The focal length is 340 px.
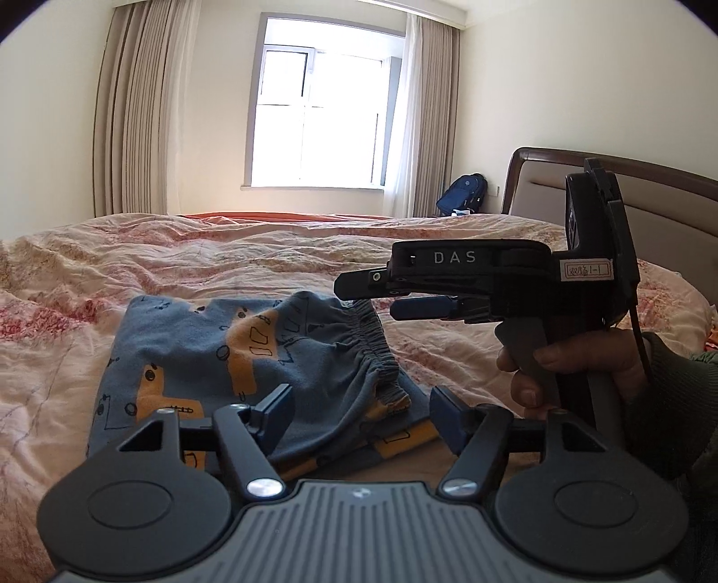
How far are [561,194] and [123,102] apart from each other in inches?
123.67

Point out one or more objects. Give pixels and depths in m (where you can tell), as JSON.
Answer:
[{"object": "blue backpack", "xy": [462, 195], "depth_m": 2.447}, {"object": "floral bedspread", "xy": [135, 269], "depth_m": 0.392}, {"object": "blue pants", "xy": [234, 359], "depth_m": 0.187}, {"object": "window", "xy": [314, 121]}]

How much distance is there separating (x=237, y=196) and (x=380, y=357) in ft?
8.835

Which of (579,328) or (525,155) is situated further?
(525,155)

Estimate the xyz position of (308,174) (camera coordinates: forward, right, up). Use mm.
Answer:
(3215, -563, 1415)

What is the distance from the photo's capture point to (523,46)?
5.405 feet

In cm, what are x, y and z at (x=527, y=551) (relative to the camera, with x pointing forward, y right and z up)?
(4.0, 2.8, -4.1)

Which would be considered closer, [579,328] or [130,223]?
[579,328]

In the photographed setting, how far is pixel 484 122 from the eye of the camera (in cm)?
229.2

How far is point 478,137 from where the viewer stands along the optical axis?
2.426 metres

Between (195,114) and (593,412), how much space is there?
2.935 meters

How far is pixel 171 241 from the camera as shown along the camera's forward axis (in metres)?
0.567

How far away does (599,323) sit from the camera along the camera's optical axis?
151 millimetres

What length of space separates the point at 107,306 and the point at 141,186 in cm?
244.5

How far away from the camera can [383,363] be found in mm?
216

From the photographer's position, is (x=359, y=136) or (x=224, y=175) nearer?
(x=224, y=175)

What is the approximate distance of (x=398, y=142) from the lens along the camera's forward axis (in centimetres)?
271.4

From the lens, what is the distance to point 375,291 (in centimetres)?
18.6
